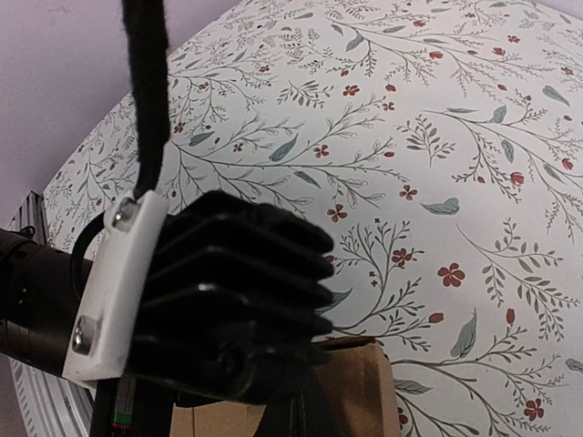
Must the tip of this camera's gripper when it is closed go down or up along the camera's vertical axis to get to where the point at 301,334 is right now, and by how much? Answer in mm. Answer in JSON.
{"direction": "up", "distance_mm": 35}

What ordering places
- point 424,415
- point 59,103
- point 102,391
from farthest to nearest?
point 59,103
point 424,415
point 102,391

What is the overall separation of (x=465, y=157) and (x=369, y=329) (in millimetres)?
148

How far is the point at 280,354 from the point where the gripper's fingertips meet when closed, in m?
0.065

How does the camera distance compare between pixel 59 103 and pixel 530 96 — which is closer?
pixel 530 96

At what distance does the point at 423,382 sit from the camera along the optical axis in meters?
0.155

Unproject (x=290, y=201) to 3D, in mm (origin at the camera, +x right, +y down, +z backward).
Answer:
(-2, -12, -247)

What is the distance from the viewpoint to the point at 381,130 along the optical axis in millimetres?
250

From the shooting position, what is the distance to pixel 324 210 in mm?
232

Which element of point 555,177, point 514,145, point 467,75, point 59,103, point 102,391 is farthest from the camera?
point 59,103

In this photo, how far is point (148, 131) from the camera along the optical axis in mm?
50

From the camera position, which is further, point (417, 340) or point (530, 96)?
point (530, 96)

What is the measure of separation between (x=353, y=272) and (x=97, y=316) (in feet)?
0.573

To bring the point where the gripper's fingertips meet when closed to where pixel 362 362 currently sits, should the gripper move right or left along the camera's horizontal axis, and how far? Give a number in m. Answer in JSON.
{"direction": "right", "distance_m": 0.022}

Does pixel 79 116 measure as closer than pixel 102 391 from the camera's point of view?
No

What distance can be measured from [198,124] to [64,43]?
0.348m

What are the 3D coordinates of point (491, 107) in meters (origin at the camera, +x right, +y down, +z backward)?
(0.174, -0.096, -0.223)

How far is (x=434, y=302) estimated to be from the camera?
0.175 metres

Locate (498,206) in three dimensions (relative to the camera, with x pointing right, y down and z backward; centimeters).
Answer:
(14.5, -0.7, -18.6)

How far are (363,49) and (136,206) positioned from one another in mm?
337

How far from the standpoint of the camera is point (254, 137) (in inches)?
11.67

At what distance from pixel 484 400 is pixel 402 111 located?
9.15 inches

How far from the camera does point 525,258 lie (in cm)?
16.4

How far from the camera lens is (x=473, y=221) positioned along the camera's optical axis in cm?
18.9

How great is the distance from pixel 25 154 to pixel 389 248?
0.633 m

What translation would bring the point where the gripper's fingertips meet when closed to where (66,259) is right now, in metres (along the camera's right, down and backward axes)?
(-0.094, -0.035, -0.010)

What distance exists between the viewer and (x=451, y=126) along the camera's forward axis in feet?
0.751
